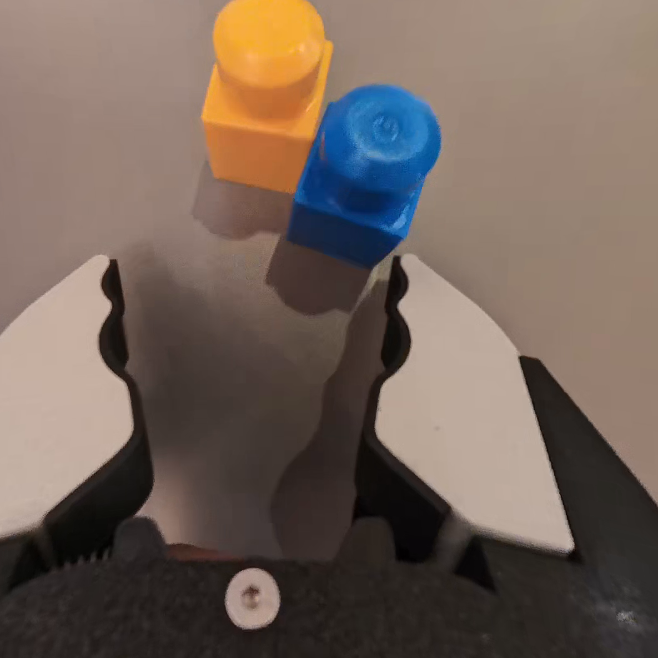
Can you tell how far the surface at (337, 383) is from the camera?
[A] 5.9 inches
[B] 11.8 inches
[A]
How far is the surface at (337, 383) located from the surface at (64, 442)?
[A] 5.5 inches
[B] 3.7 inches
[B]
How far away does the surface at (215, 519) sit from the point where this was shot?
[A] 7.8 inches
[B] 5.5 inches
[B]
